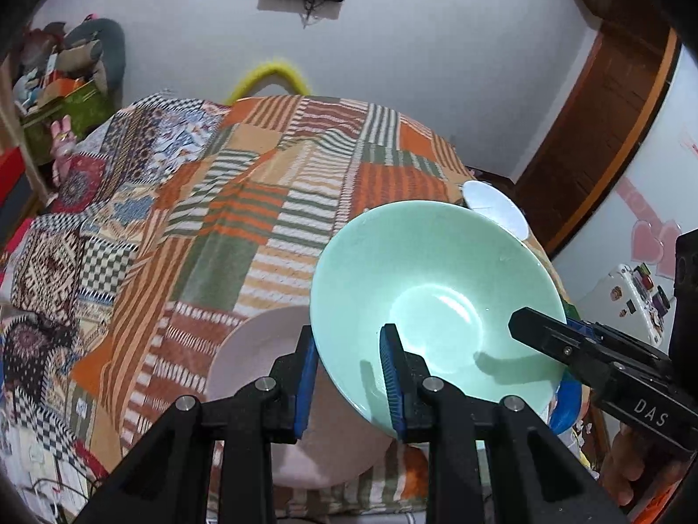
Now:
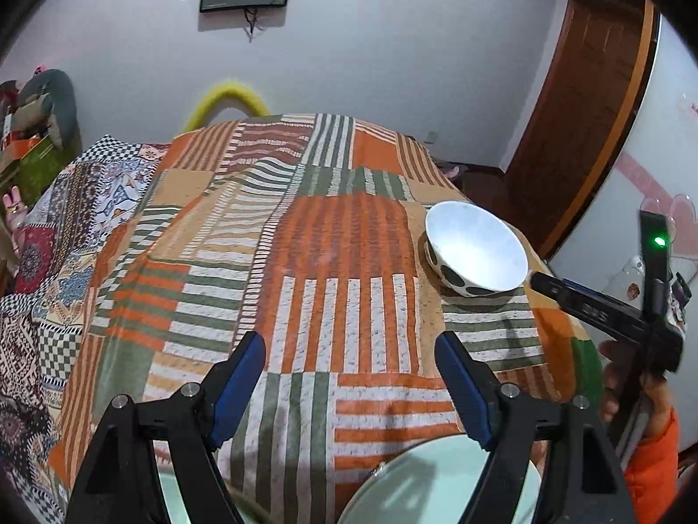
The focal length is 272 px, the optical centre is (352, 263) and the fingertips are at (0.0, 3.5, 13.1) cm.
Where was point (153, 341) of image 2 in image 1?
[257, 237]
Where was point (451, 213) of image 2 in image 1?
[479, 188]
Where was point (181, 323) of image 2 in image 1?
[283, 227]
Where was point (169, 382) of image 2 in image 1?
[273, 267]
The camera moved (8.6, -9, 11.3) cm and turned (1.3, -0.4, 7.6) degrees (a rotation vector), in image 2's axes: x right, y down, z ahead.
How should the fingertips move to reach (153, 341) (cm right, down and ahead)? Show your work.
Match in image 1: (257, 237)
Lens distortion: too large to triangulate
Estimated depth ≈ 21.7 cm
Right of the camera ≈ -20.6 cm
Down from the camera ≈ 8.1 cm
From the fingertips = (right, down, depth) − fingertips = (-20.6, 8.1, 21.7) − (0.0, 3.5, 13.1) = (-20.6, 4.6, 8.6) cm
Would closing now pinch that exact spot? no
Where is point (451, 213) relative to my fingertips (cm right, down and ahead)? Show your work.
Match in image 1: (479, 188)
Lens distortion: too large to triangulate
Estimated depth ≈ 33.9 cm
Right of the camera ≈ 13.2 cm
Down from the camera ≈ -6.6 cm
From the fingertips = (right, down, depth) − fingertips = (13.2, -6.6, 33.9) − (0.0, 3.5, 13.1) = (13.2, -10.1, 20.8) cm
Would closing now pinch that exact spot? no
